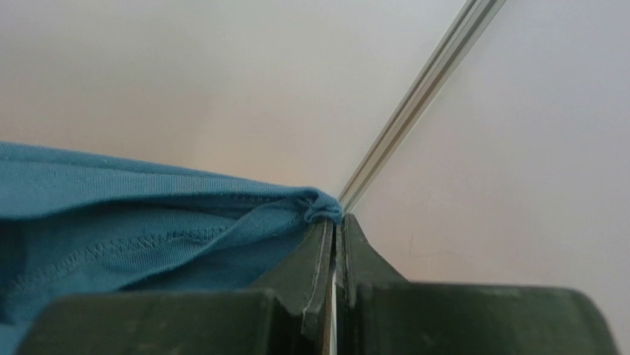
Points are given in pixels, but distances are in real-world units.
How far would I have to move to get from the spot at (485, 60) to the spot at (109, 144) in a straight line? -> 61.0cm
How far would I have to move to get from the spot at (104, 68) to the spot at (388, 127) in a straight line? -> 45.0cm
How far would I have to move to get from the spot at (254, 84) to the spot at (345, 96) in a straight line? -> 14.5cm
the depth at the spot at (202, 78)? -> 58.5cm
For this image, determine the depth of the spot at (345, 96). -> 63.0cm
